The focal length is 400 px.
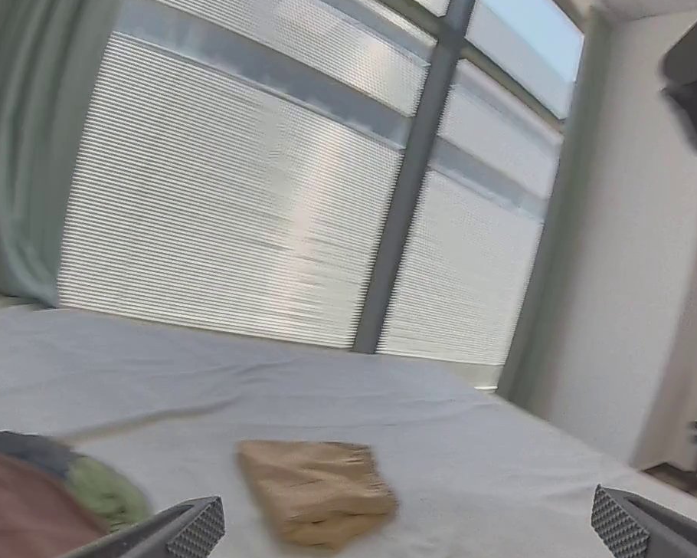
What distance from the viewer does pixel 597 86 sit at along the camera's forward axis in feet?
7.158

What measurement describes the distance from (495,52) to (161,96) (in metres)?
1.750

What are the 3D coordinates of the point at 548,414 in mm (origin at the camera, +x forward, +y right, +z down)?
(2078, 1174, 799)

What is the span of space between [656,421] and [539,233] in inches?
51.59

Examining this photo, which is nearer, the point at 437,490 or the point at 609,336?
the point at 437,490

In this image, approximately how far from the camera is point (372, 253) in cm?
187.2

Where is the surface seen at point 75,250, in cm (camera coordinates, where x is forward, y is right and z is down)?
(122.5, -93.0, -10.5)

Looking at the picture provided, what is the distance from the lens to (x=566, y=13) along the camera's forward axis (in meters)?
2.185

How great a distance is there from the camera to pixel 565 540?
58.2cm

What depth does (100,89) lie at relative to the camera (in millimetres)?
1175

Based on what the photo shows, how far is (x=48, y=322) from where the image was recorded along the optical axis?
1009mm

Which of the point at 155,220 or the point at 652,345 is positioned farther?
the point at 652,345

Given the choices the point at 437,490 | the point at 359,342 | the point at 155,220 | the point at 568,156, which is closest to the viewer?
the point at 437,490

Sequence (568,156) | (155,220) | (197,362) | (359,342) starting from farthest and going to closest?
(568,156), (359,342), (155,220), (197,362)

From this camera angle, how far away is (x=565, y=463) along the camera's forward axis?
97.1 cm

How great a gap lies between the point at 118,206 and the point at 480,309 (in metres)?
1.807

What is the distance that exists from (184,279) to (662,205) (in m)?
2.379

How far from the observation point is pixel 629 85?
2024mm

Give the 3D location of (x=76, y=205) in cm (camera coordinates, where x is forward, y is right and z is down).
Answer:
(120.3, -91.6, -25.0)

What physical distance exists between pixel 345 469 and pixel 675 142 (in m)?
2.415

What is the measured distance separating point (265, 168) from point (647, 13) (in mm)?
2720

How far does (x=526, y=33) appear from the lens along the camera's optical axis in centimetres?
207.7

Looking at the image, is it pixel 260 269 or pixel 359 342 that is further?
pixel 359 342
